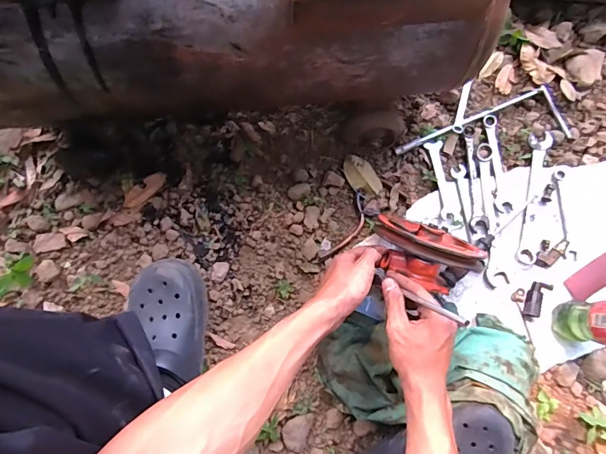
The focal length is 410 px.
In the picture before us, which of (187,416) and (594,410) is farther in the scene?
(594,410)

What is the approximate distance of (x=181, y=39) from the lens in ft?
1.42

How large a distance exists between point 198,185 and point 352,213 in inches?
9.82

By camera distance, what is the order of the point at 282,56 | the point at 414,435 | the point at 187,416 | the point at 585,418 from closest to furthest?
the point at 187,416
the point at 414,435
the point at 282,56
the point at 585,418

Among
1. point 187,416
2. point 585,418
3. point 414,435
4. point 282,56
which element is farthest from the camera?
point 585,418

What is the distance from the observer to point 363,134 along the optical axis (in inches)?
25.54

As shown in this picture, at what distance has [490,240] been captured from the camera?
24.95 inches

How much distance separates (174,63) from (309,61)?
0.486 ft

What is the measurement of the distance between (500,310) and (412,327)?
260mm

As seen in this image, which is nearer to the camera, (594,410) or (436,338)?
(436,338)

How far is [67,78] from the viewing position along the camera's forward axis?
0.44m

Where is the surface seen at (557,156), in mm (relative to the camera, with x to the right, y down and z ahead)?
(418, -117, 683)

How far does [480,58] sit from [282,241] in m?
0.37

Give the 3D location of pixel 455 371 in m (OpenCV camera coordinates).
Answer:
(0.206, 0.196, 0.567)

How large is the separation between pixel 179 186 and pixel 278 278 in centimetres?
21.8

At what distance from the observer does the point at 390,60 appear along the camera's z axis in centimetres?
48.3

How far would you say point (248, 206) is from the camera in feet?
2.15

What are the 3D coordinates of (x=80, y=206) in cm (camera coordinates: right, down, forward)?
(-34.8, -3.3, 64.4)

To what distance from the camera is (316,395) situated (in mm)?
611

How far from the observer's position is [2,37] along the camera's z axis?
41.3 cm

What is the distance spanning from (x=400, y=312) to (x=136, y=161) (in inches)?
19.60

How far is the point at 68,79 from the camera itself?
1.454 feet

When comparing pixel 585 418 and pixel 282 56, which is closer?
pixel 282 56
